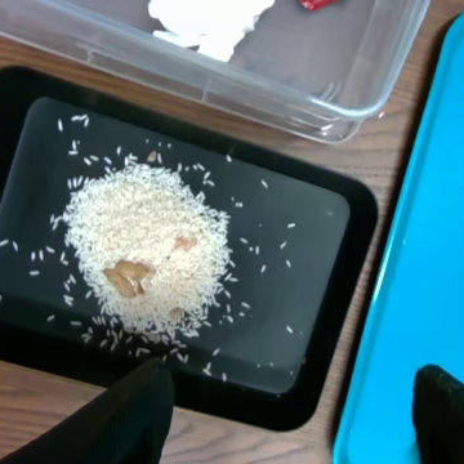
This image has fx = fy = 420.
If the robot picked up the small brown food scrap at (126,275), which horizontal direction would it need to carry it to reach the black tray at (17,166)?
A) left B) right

A

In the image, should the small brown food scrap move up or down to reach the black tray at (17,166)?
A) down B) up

B

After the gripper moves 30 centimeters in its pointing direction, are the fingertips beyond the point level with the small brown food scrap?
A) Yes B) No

A

